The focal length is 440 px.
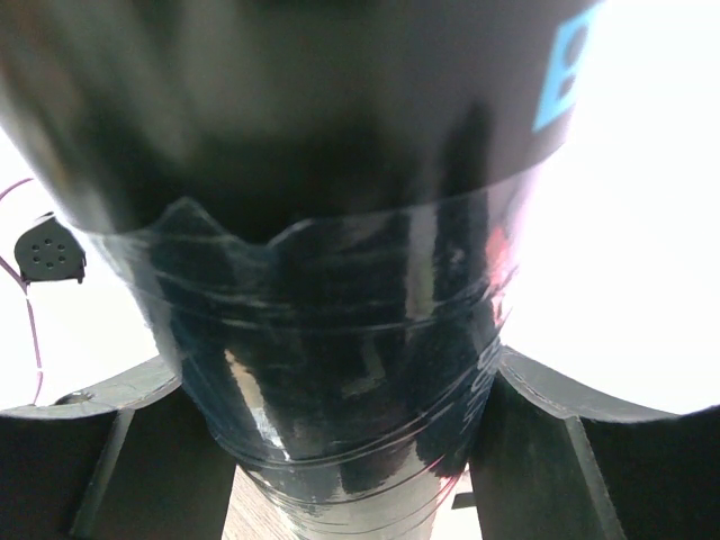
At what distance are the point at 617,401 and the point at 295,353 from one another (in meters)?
0.059

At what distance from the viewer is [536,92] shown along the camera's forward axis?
49 mm

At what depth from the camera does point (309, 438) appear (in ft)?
0.249

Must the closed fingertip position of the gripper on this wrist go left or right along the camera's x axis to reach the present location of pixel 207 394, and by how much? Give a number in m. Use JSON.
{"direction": "left", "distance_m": 0.023}

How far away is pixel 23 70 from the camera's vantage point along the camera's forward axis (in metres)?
0.042

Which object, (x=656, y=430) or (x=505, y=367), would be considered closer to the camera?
(x=656, y=430)

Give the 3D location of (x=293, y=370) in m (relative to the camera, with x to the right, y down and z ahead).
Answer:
(-0.010, 0.015, 0.064)

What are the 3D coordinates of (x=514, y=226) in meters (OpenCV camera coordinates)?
(0.021, -0.006, 0.061)

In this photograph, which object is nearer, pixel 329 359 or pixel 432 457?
pixel 329 359

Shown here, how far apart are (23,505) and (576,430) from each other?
69mm

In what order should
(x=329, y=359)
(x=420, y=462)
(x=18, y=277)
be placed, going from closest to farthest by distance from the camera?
1. (x=329, y=359)
2. (x=420, y=462)
3. (x=18, y=277)

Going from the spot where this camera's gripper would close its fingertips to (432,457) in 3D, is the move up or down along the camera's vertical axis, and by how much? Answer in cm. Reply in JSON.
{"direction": "down", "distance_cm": 2.0}

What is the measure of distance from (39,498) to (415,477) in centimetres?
6.6

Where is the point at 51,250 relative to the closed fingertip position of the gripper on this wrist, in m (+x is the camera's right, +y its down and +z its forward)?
(-0.347, -0.040, 0.342)

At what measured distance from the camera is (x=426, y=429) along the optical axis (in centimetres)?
8.1

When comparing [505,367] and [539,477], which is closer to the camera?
[539,477]

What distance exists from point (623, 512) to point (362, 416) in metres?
0.038

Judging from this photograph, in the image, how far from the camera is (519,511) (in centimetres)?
8.3

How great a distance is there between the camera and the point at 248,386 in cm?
6.8

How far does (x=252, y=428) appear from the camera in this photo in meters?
0.077

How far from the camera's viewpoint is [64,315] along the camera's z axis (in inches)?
22.92

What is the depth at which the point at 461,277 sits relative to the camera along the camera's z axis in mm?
61

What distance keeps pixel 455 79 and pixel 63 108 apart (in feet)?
0.129

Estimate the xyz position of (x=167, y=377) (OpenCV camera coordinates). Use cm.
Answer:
(-3.9, 2.2, 8.8)

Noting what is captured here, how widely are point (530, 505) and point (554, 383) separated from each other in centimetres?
2.3

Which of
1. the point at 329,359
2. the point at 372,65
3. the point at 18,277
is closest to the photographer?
the point at 372,65

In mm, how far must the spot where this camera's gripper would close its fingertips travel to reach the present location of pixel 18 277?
526
